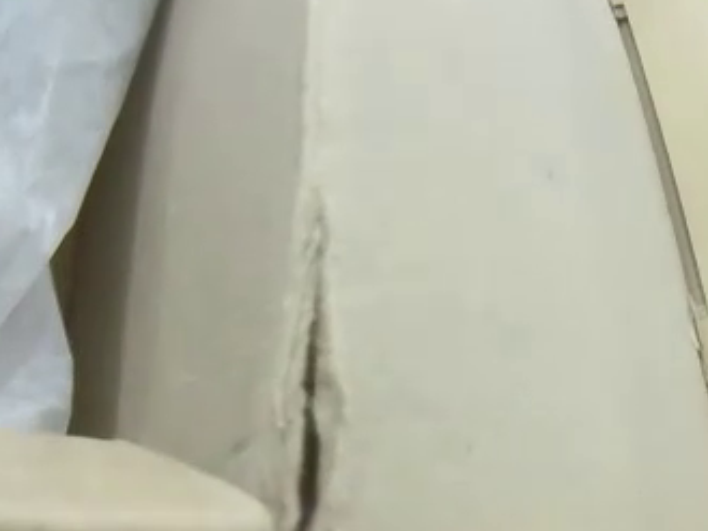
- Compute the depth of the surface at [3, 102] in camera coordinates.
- About 9.6 centimetres
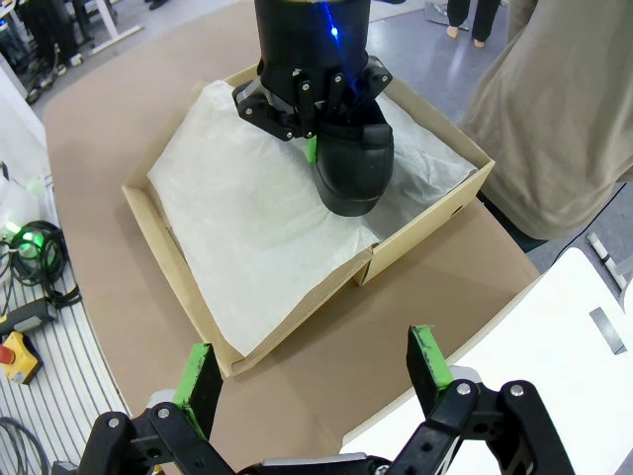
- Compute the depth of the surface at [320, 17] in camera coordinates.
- About 18.5 centimetres
